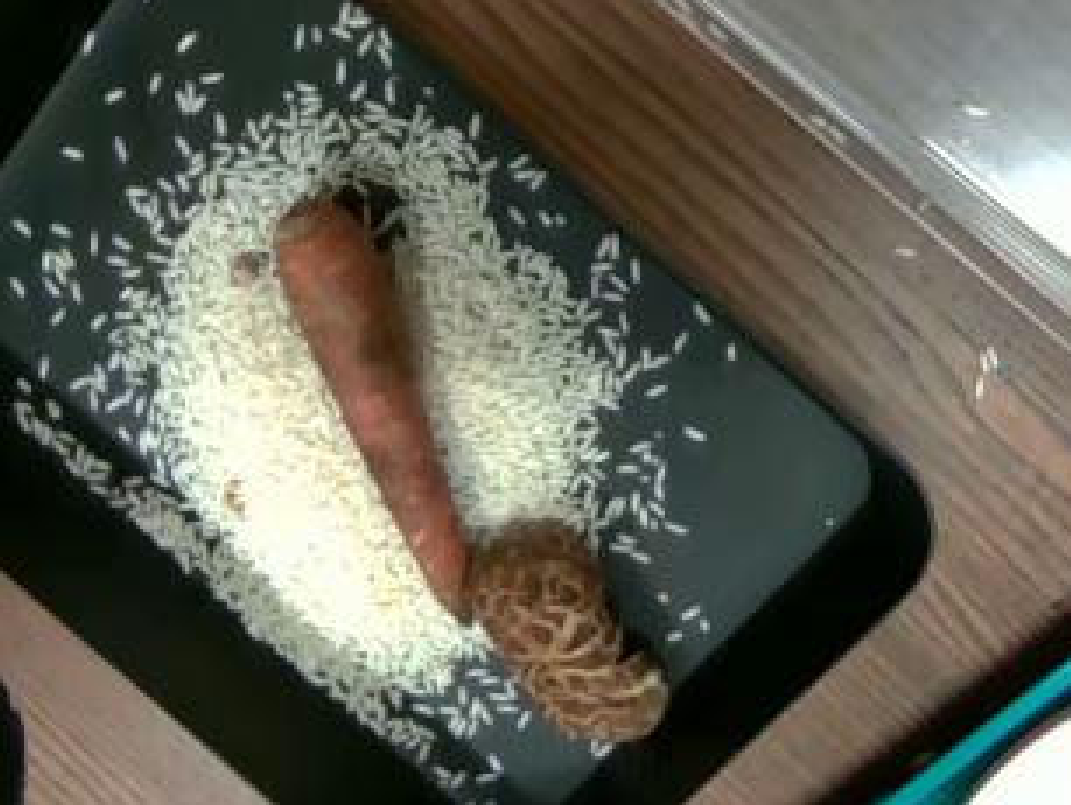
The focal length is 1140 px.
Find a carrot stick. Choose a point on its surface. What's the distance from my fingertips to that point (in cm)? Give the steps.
Where the fingertips would meet: at (552, 725), depth ≈ 9.5 cm
Carrot stick: at (323, 246), depth ≈ 29.6 cm
Ahead = object depth - fingertip depth = 29.6 - 9.5 = 20.1 cm
Right of the fingertips ≈ -6.1 cm
Down from the fingertips ≈ -5.4 cm
Straight-line distance = sqrt(ahead^2 + right^2 + down^2) = sqrt(20.1^2 + (-6.1)^2 + (-5.4)^2) = 21.7 cm
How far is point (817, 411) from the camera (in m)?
0.309
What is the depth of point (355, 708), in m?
0.345
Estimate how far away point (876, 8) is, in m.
0.284
